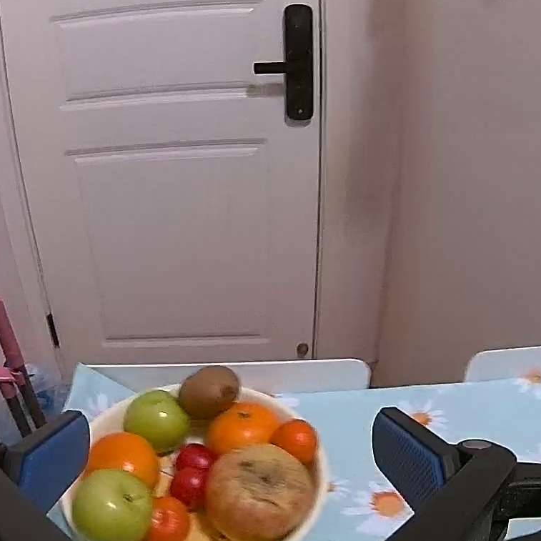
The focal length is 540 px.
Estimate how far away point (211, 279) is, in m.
1.43
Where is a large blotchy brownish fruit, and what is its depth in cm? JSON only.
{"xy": [259, 494], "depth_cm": 32.4}
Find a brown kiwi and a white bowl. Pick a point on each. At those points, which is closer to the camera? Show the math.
Brown kiwi: at (211, 389), depth ≈ 40.6 cm
White bowl: at (313, 518), depth ≈ 33.9 cm
Comparison: 33.9 < 40.6
Answer: white bowl
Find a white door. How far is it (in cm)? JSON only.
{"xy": [167, 125], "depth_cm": 122.5}
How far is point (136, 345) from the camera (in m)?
1.55
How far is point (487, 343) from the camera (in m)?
0.81
